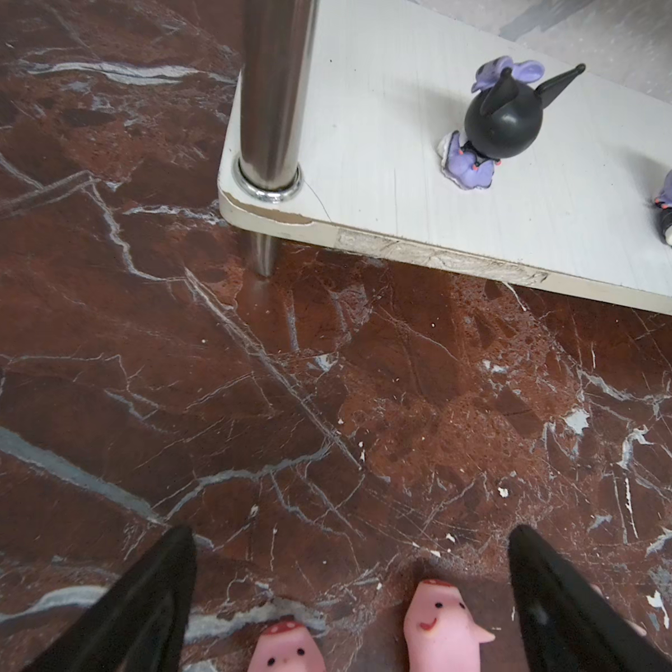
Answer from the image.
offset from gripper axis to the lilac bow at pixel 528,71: 8 cm to the right, 11 cm up
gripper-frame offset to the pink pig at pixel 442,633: 4 cm to the right, 9 cm down, 2 cm forward
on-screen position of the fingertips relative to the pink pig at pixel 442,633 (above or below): above
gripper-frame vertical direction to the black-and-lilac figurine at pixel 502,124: up
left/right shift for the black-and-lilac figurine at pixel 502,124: 7 cm to the right
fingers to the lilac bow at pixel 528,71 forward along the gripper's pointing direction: 14 cm
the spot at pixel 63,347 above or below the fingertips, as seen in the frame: above
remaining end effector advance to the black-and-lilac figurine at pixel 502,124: 13 cm
